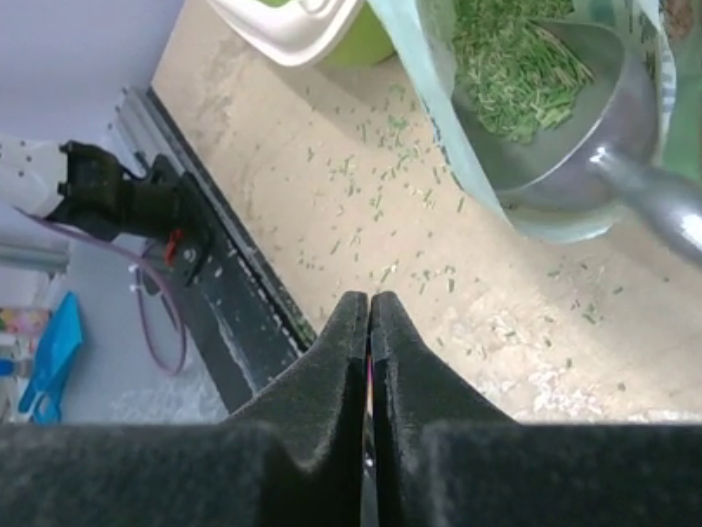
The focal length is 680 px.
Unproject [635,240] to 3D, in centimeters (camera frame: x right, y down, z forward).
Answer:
(16.0, -1.3, 37.7)

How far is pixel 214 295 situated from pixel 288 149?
17.5 cm

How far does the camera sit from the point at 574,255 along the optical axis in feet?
1.331

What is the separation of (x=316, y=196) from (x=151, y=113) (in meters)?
0.426

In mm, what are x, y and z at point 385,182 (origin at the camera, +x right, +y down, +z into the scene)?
(28, -65, 547)

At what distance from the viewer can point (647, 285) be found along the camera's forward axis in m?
0.369

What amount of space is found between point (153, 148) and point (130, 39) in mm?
182

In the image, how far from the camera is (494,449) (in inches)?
1.62

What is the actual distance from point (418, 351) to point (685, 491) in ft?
0.247

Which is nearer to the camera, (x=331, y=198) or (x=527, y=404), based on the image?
(x=527, y=404)

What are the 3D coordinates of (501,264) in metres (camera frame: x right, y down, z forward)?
(0.100, 0.000, 0.447)

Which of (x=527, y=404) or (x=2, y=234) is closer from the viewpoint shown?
(x=527, y=404)

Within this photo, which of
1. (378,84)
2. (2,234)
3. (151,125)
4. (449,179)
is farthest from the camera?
(2,234)

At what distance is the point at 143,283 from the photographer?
33.44 inches

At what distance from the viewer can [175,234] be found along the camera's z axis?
79.0 cm

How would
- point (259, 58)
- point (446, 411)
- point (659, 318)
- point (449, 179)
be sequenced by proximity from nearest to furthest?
point (446, 411) < point (659, 318) < point (449, 179) < point (259, 58)

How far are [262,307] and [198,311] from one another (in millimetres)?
116

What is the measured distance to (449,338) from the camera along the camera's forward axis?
1.552 feet

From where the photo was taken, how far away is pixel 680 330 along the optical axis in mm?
352

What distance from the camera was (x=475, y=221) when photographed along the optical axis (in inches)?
18.47

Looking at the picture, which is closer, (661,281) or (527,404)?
(661,281)

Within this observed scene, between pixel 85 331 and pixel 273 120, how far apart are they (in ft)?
1.567

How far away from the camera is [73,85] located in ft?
3.139
